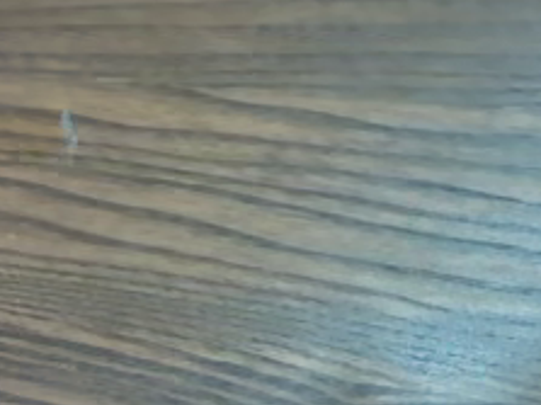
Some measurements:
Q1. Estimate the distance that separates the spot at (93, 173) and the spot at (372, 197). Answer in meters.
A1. 0.081 m

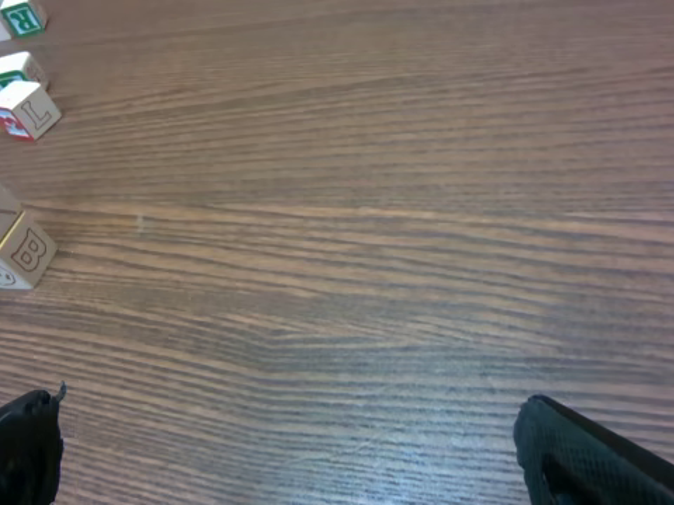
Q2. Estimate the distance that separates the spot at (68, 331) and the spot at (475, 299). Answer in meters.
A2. 0.188 m

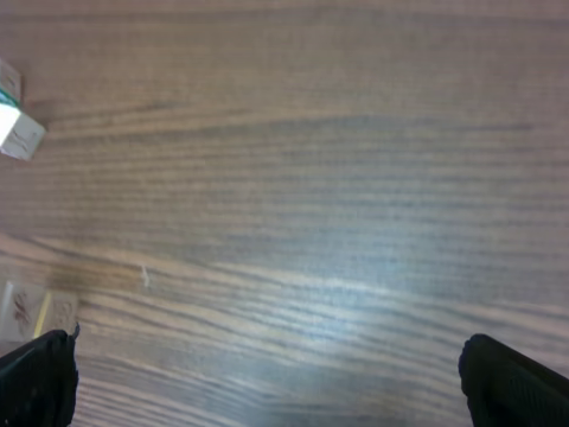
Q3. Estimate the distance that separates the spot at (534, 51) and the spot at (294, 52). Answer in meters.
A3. 0.170 m

